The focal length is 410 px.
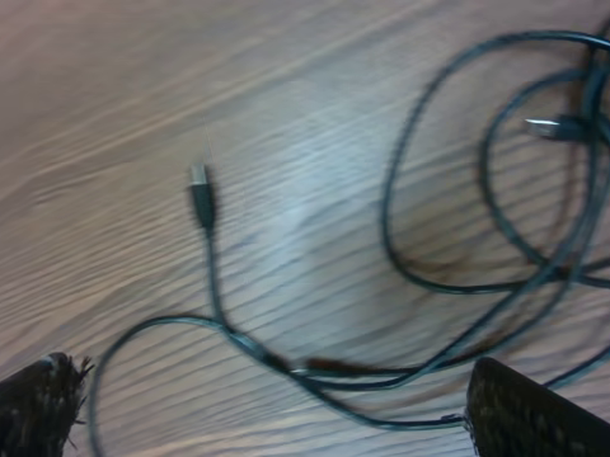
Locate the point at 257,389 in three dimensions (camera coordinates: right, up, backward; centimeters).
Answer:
(-3.3, -11.0, -28.1)

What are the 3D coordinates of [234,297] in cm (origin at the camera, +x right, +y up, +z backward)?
(-4.8, -4.7, -27.8)

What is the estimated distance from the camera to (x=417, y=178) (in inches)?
9.97

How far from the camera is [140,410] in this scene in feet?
0.974

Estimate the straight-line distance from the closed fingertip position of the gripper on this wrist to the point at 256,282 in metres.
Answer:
0.182

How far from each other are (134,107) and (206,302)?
145 millimetres

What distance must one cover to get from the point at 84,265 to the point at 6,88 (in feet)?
0.483

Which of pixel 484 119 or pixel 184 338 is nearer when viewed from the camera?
pixel 484 119

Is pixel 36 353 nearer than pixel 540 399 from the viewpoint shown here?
No

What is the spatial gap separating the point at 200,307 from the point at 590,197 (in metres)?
0.247

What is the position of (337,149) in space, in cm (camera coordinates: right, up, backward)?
(2.0, 5.0, -26.0)

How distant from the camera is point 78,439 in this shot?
12.14 inches

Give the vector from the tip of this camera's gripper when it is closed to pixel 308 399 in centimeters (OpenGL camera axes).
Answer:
(0.8, -7.9, -18.0)

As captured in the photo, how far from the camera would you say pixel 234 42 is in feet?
0.868

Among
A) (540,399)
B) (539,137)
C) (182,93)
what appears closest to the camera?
(540,399)

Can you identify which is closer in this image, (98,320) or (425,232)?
(425,232)

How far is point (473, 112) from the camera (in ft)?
0.806

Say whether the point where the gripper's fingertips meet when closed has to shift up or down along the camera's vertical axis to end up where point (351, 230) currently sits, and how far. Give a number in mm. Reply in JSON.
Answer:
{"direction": "up", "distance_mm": 33}

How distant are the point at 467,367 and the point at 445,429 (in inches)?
1.68

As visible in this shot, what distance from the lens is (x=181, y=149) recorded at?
276mm

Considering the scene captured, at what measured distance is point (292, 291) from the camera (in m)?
0.271

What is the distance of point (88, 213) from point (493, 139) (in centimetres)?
27.5

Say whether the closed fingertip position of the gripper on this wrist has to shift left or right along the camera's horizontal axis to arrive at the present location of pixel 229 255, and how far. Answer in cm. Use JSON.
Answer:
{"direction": "left", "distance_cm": 4.5}

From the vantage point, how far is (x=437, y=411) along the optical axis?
262mm

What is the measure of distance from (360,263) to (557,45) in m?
0.165

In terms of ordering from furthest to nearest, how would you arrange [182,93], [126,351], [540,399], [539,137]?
[126,351], [182,93], [539,137], [540,399]

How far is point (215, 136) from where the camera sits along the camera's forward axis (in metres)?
0.271
